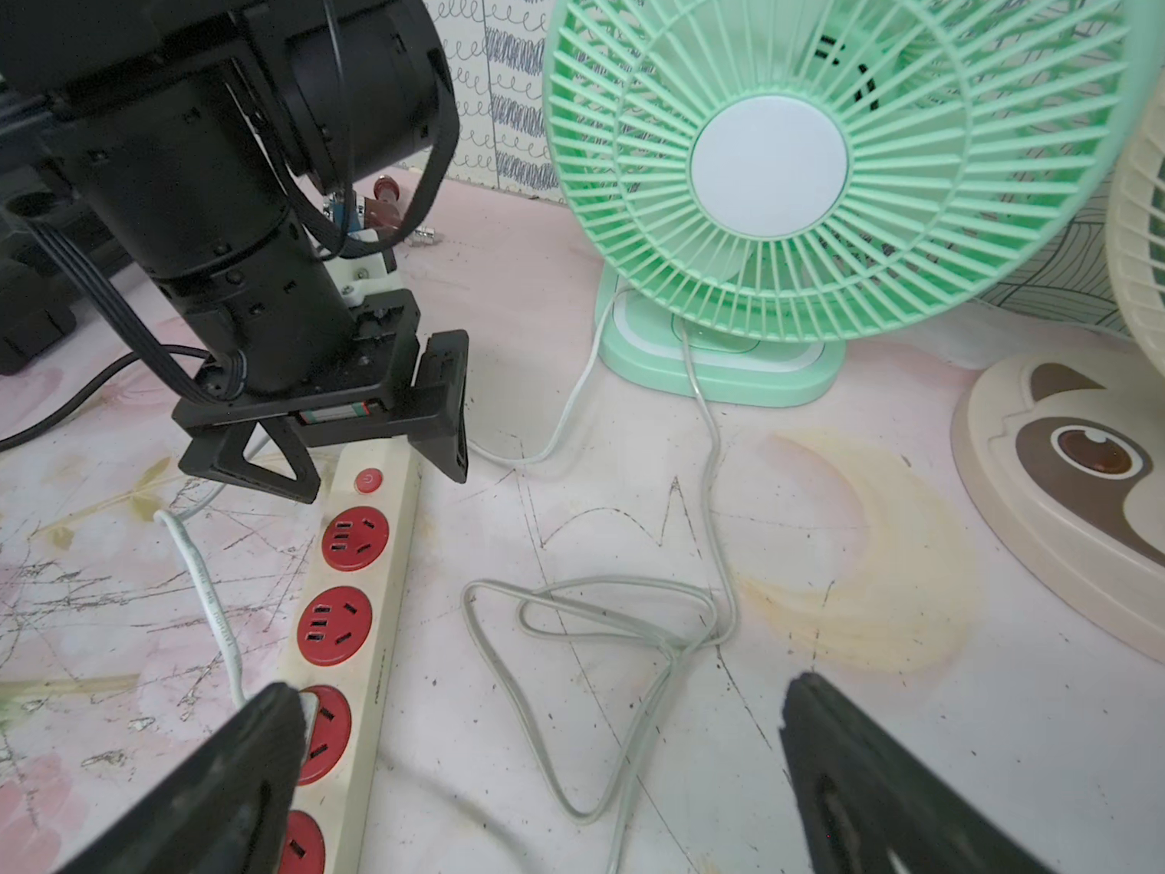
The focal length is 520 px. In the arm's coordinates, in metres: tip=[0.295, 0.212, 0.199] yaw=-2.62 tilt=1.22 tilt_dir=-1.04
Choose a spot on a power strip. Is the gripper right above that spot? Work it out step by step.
Power strip: at (347, 609)
Going straight down, the gripper lands at: (547, 839)
Gap right in the image ~ -0.103 m
Gap up in the image ~ 0.085 m
Image right, in the arm's axes = (cos(yaw), sin(yaw)) = (cos(-2.62), sin(-2.62)) = (-0.867, -0.498)
Image up, in the arm's axes = (-sin(yaw), cos(yaw)) = (0.498, -0.867)
Move = gap right * image right + gap up * image up = -0.103 * (-0.867, -0.498) + 0.085 * (0.498, -0.867) = (0.132, -0.022) m
Target = tip + move = (0.295, 0.212) + (0.132, -0.022) = (0.427, 0.190) m
Length of the move = sqrt(0.132**2 + (-0.022)**2) = 0.134 m
Lined up (within 0.02 m)? 0.134 >= 0.02, so no
